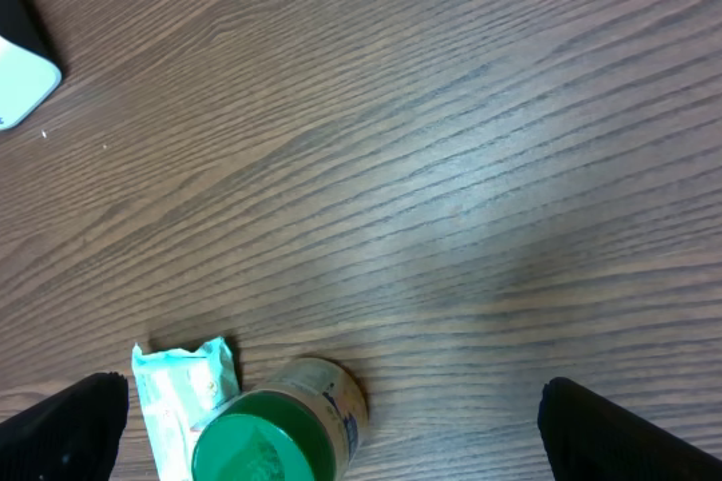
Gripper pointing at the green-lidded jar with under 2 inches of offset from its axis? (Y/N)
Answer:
N
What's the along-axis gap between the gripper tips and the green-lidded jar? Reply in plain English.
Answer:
2.5 inches or so.
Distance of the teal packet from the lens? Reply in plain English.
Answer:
It's roughly 10.8 inches from the lens.
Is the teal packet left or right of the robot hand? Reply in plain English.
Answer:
Easy: left.
